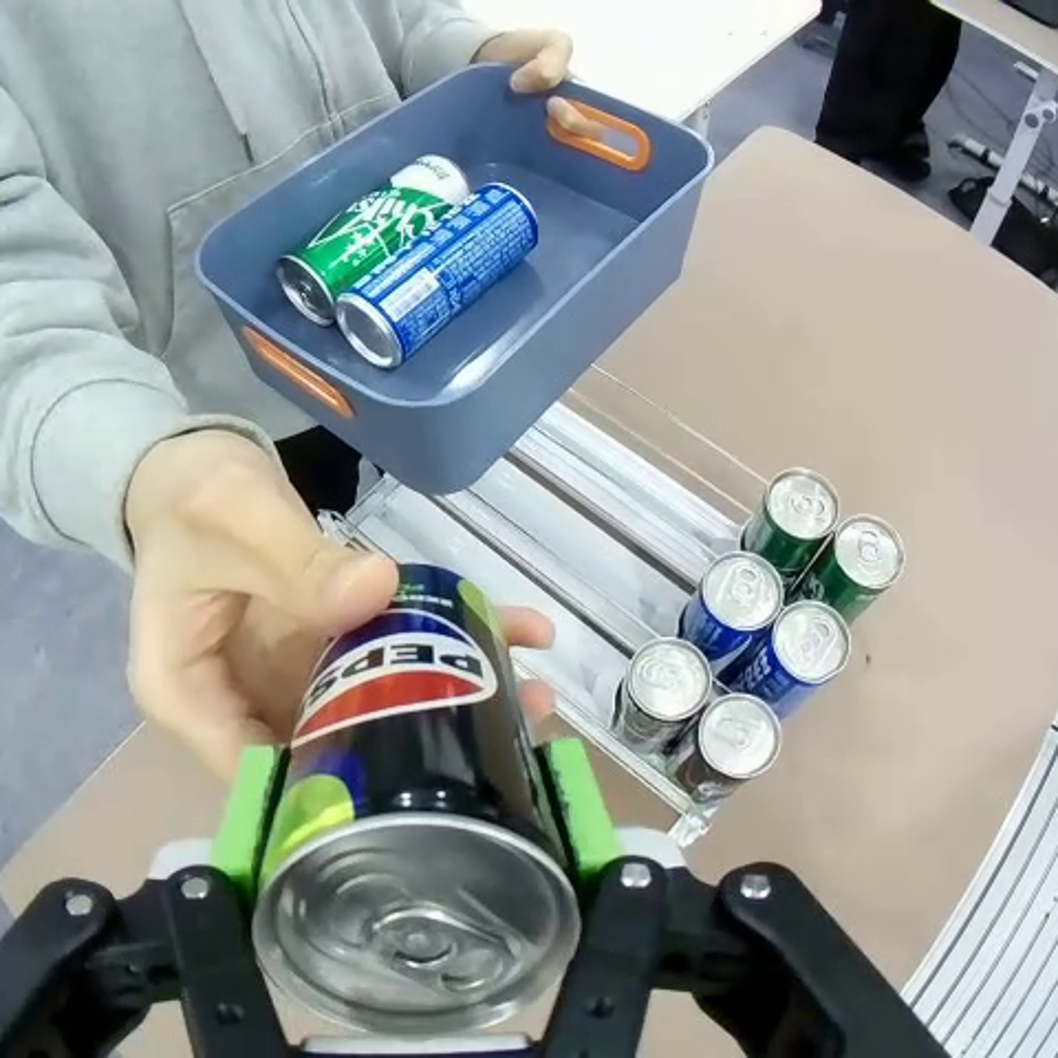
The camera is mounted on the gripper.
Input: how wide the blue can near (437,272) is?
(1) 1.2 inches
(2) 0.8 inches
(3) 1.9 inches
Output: 3
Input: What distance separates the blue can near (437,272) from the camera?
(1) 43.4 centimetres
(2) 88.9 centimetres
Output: 1
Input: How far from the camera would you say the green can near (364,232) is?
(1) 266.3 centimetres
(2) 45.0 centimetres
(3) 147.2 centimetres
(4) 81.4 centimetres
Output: 2
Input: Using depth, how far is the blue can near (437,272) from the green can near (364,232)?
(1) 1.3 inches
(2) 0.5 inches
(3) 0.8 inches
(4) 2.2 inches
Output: 4
